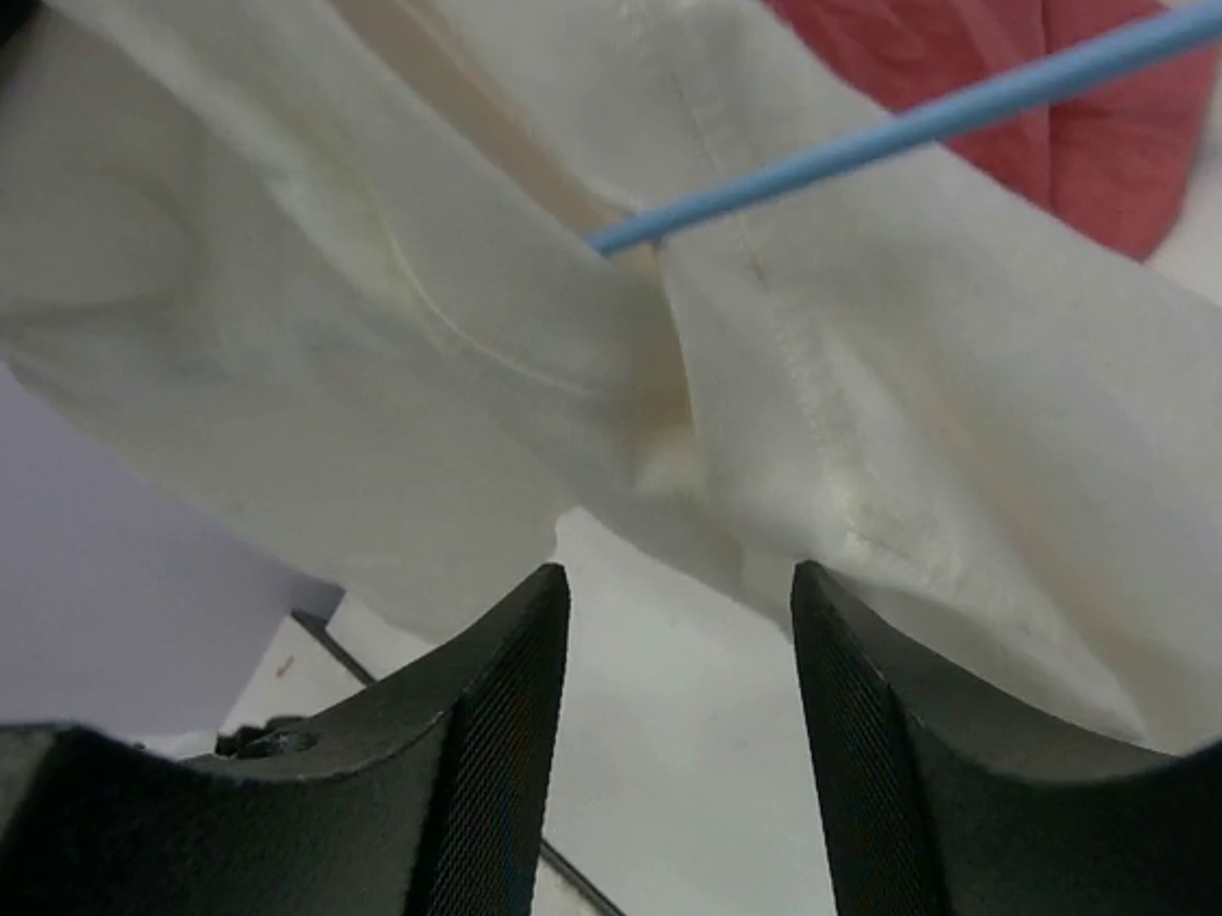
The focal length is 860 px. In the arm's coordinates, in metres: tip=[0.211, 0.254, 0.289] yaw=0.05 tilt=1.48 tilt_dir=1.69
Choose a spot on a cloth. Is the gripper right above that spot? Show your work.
Cloth: pixel (812, 393)
Going straight down, the gripper lands at: (1103, 823)
Gap right in the picture ≈ 0.025 m (measured in the arm's xy plane; from this camera angle, the point appears left of the landing spot)
Gap up in the picture ≈ 0.032 m
Picture right, in the arm's axes = (cos(yaw), sin(yaw)) = (cos(0.05), sin(0.05)) = (0.999, 0.050)
Picture up, in the arm's axes = (-sin(yaw), cos(yaw)) = (-0.050, 0.999)
Move = gap right × picture right + gap up × picture up = 0.025 × (0.999, 0.050) + 0.032 × (-0.050, 0.999) = (0.023, 0.033) m
New position = tip + move = (0.211, 0.254) + (0.023, 0.033) = (0.234, 0.287) m
Distance to move = √(0.023² + 0.033²) = 0.040 m
Lined up (within 0.02 m)? 0.040 ≥ 0.02, so no
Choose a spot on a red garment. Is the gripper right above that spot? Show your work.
Red garment: pixel (914, 14)
Going straight down, the gripper lands at: (1103, 823)
Gap right in the picture ≈ 0.039 m (measured in the arm's xy plane; from this camera angle, the point appears left of the landing spot)
Gap up in the picture ≈ 0.326 m
Picture right, in the arm's axes = (cos(yaw), sin(yaw)) = (cos(0.05), sin(0.05)) = (0.999, 0.050)
Picture up, in the arm's axes = (-sin(yaw), cos(yaw)) = (-0.050, 0.999)
Move = gap right × picture right + gap up × picture up = 0.039 × (0.999, 0.050) + 0.326 × (-0.050, 0.999) = (0.023, 0.328) m
New position = tip + move = (0.211, 0.254) + (0.023, 0.328) = (0.234, 0.582) m
Distance to move = √(0.023² + 0.328²) = 0.329 m
Lined up (within 0.02 m)? 0.329 ≥ 0.02, so no
